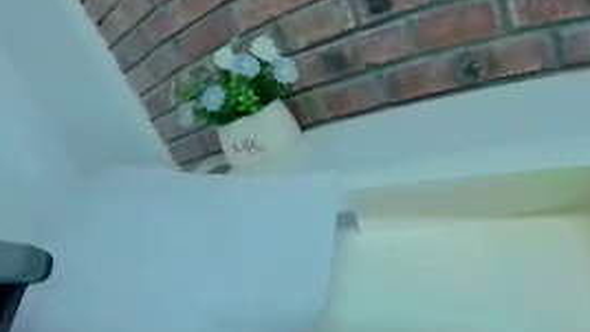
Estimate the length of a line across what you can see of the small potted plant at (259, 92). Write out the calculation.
True span: about 15.9 cm
Edge pixels: (220, 140), (289, 57)
Span in the image = sqrt((289 - 220)^2 + (140 - 57)^2) = 108 px
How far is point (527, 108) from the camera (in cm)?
29.6
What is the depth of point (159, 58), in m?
0.586
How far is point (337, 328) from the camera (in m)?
0.202
